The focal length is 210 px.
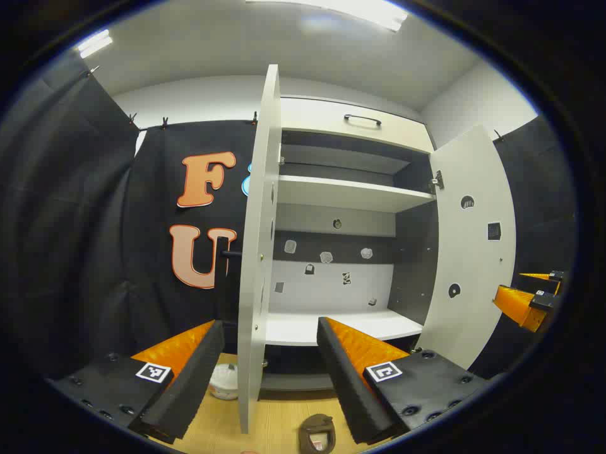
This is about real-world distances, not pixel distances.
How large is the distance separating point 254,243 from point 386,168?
724mm

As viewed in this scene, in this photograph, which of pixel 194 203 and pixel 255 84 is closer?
pixel 194 203

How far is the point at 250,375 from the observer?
0.175 meters

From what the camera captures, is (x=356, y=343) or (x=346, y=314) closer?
(x=356, y=343)

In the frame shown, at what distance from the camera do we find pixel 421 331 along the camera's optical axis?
451mm

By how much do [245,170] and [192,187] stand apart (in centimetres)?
26.3

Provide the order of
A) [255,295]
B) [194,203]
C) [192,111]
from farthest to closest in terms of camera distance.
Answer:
[192,111] > [194,203] > [255,295]

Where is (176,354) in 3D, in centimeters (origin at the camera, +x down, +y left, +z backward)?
(8.5, 6.8, -7.6)

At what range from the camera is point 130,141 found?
0.702 meters

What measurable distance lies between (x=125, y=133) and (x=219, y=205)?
77.0cm

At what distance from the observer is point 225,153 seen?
88.1cm

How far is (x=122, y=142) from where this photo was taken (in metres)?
0.636

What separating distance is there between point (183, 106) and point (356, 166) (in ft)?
3.937

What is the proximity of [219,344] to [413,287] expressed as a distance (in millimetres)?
670

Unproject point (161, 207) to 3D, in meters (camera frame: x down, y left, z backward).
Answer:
(-0.111, 0.657, -0.772)

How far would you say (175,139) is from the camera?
0.868m

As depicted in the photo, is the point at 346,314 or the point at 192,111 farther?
the point at 192,111

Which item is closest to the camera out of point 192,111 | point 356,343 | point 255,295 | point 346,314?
point 356,343

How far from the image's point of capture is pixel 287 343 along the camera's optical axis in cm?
40.8

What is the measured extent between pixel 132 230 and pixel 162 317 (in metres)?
0.502

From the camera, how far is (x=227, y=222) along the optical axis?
31.82 inches

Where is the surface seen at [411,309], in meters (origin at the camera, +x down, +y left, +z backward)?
(0.313, -0.388, -0.568)

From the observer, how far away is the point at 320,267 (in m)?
0.738
